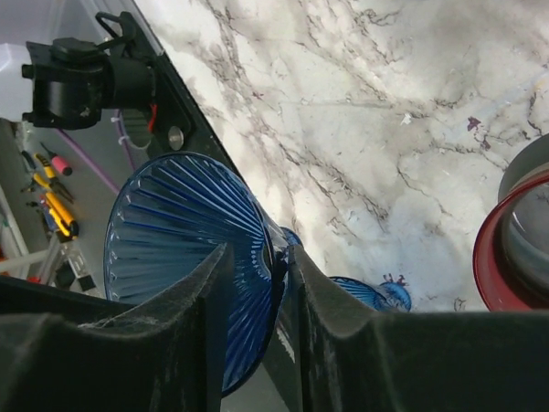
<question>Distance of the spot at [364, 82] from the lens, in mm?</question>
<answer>Around 287 mm</answer>
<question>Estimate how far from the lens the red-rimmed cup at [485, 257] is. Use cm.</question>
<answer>Around 14 cm</answer>
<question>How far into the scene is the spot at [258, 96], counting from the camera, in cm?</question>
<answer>Around 36 cm</answer>
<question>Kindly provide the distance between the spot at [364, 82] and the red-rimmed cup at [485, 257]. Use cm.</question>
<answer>Around 19 cm</answer>
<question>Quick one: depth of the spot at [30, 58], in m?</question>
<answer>Around 0.33 m</answer>
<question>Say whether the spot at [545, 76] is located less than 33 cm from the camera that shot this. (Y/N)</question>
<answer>Y</answer>
